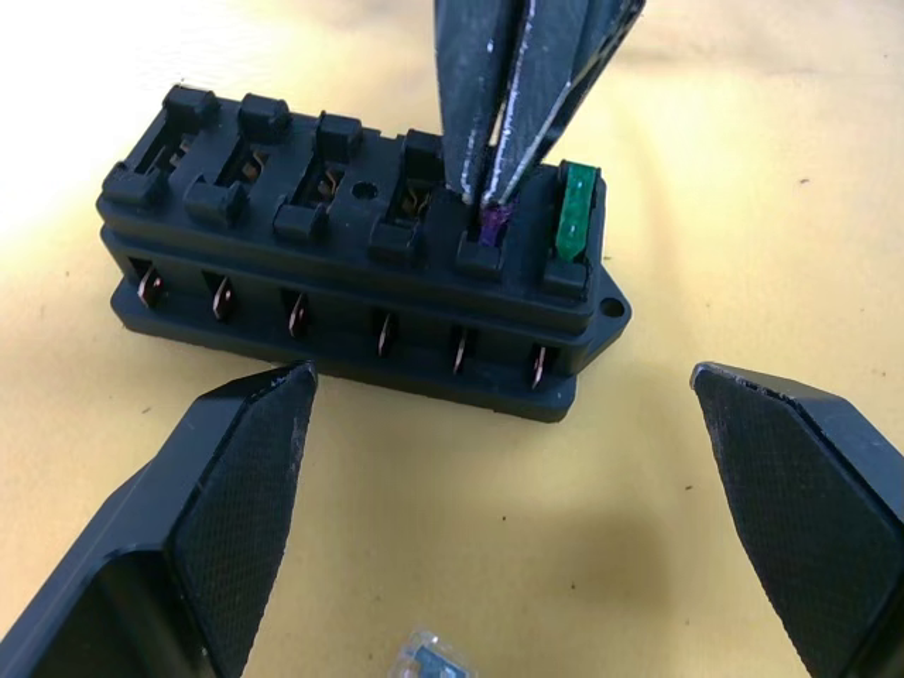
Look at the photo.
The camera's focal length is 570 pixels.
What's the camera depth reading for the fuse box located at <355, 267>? 9.8 cm
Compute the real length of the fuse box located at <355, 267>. 10.4 cm
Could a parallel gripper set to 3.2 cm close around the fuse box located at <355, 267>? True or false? false
